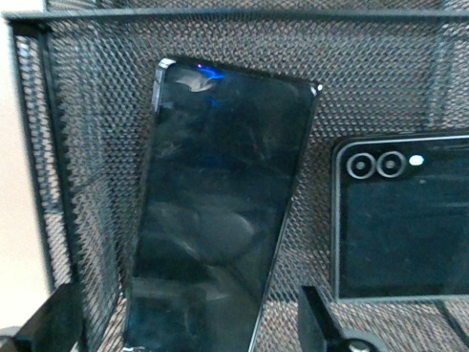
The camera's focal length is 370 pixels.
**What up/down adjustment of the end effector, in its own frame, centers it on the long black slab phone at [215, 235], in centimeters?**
Up by 2.1 cm.

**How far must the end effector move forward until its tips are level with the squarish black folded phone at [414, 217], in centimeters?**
Around 1.0 cm.

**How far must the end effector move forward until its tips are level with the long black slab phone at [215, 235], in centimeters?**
Around 2.0 cm.

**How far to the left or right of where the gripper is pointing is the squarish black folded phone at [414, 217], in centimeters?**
Right by 10.2 cm.

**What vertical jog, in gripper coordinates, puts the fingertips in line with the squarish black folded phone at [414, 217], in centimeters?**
Up by 3.2 cm.

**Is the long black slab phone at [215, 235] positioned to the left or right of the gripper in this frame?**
Right.

